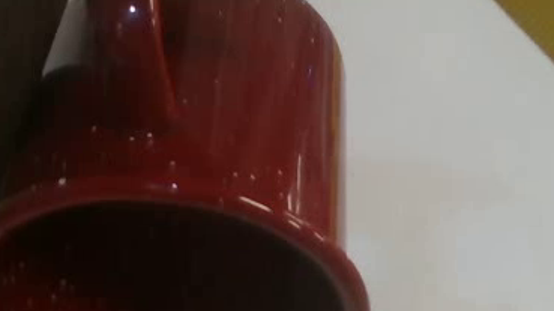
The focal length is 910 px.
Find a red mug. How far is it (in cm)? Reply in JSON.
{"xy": [158, 250], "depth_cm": 27.8}
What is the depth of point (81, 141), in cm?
19.8
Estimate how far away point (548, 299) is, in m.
0.376
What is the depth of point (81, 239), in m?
0.269
